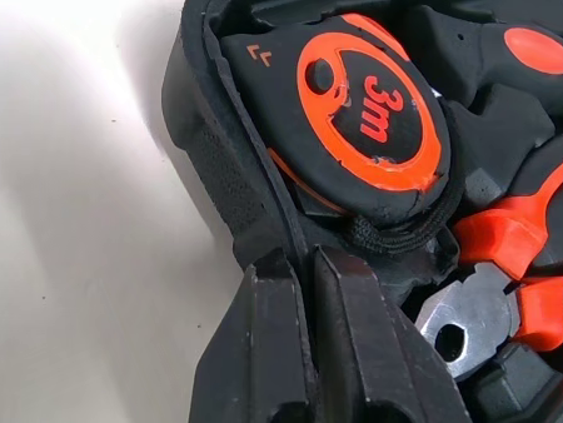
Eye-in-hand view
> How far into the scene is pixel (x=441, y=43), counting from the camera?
0.147 m
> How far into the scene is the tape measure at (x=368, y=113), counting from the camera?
0.117 m
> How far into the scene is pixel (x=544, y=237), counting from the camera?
0.135 m
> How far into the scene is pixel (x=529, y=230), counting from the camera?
0.132 m
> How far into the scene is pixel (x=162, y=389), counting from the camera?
0.100 m
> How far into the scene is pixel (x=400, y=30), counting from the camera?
0.153 m
